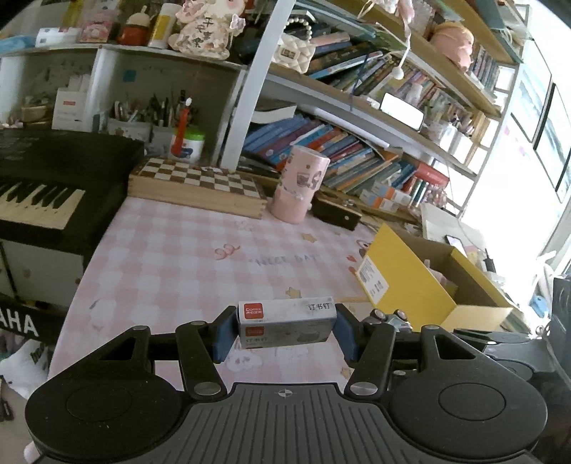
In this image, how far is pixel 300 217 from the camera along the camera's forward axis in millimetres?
612

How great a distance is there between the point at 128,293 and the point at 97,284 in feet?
0.145

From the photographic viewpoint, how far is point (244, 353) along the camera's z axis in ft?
0.909

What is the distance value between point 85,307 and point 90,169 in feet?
1.055

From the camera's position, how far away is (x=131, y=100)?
0.637 m

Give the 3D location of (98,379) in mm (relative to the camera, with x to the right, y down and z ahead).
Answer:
(-53, 37, 54)

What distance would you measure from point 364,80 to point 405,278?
2.052ft

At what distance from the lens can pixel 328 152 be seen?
776mm

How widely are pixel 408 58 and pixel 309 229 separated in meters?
0.656

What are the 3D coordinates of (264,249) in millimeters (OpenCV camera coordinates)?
(-40, 5, 477)

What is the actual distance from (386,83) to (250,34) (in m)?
0.442

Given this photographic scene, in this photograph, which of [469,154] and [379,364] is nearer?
[379,364]

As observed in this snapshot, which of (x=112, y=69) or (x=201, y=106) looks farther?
(x=201, y=106)

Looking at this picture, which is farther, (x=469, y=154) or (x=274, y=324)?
(x=469, y=154)

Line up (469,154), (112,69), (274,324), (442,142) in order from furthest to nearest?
1. (469,154)
2. (442,142)
3. (112,69)
4. (274,324)

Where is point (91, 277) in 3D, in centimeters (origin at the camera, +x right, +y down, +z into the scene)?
(-24.7, 3.9, 27.0)

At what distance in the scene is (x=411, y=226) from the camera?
0.918 metres

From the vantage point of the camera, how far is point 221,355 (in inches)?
3.90

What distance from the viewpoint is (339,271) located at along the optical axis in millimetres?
504

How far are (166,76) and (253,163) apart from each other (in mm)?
446

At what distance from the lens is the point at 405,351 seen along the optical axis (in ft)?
0.298

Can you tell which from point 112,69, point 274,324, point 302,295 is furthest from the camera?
point 112,69

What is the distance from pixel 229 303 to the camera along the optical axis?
333mm
